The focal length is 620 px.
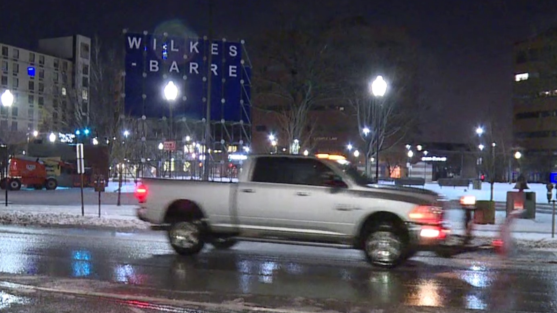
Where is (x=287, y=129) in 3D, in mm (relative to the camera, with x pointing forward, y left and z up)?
(45780, -623, 1970)

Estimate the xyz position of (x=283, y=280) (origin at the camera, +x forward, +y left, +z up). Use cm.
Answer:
(1014, -7, -205)

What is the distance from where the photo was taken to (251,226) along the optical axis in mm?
11941

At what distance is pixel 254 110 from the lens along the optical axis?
212 feet

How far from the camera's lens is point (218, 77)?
2575 cm

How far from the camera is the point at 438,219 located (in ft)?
36.5

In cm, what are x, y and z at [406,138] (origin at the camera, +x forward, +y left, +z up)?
(5359, -1093, 151)

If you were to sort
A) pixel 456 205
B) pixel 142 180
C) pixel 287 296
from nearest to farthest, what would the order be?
pixel 287 296 < pixel 142 180 < pixel 456 205

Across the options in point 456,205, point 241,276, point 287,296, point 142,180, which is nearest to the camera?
point 287,296

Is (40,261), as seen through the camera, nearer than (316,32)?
Yes

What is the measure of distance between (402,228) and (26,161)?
108 ft

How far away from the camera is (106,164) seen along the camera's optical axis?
39.7m

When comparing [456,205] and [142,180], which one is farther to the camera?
[456,205]

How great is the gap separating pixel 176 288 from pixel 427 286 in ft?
13.1

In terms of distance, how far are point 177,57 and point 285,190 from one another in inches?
578

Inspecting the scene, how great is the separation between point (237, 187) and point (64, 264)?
3.57 metres

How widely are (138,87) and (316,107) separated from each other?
151ft

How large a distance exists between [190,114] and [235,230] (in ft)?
49.5

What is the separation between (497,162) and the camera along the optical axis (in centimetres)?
8045

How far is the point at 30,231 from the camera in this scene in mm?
16761

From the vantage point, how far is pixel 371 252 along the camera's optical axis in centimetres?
1138

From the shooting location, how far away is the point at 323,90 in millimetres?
46233

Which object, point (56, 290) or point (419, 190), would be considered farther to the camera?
point (419, 190)
